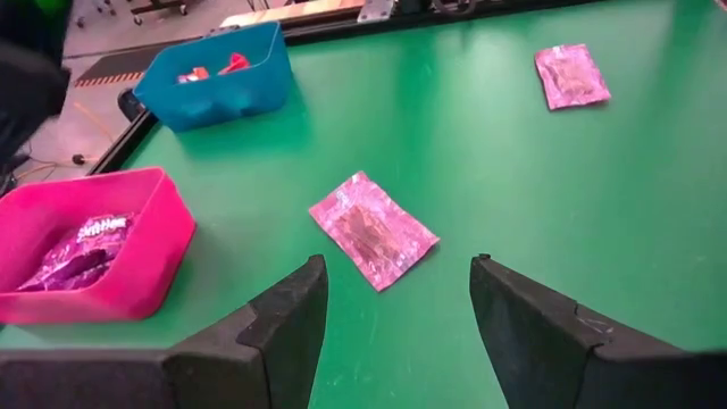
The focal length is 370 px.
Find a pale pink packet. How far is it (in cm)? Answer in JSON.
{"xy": [372, 228], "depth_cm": 31.3}
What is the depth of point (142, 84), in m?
0.472
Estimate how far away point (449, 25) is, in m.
0.515
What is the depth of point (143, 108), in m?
0.556
